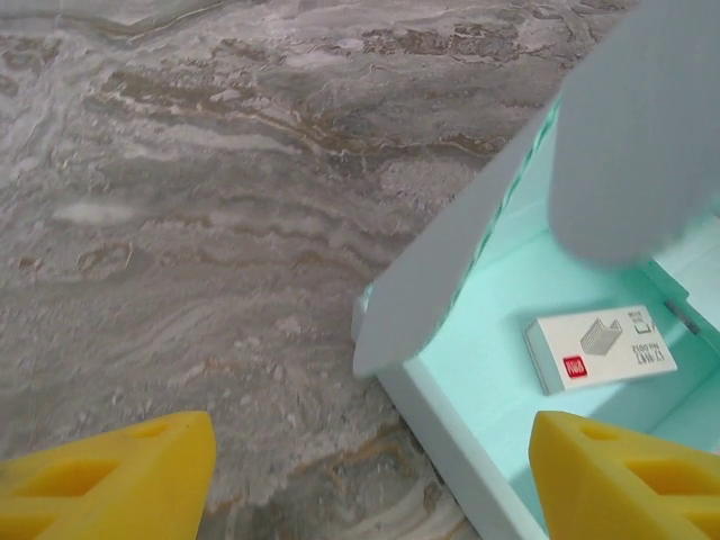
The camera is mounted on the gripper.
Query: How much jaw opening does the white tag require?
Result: Around 30mm
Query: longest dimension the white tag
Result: Around 56mm
